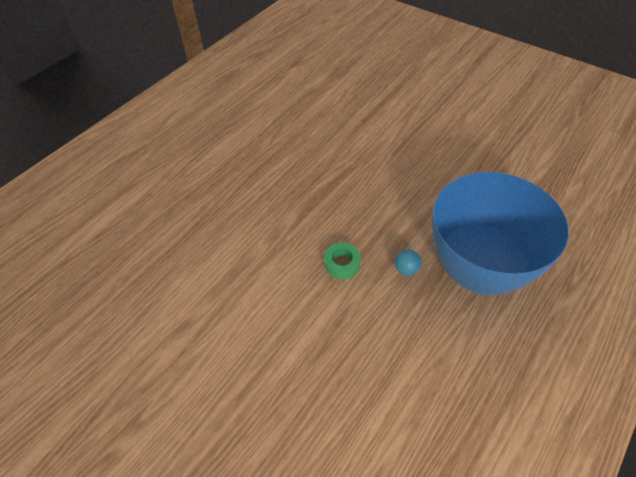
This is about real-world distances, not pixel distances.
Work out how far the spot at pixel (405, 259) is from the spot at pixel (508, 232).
7.5 inches
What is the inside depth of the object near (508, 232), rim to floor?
3.7 inches
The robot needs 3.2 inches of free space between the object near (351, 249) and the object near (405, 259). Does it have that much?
no
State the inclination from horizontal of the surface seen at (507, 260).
0 degrees
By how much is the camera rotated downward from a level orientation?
53 degrees
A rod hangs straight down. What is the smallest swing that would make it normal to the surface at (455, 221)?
67 degrees
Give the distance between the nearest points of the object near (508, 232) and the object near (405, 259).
1.0 inches
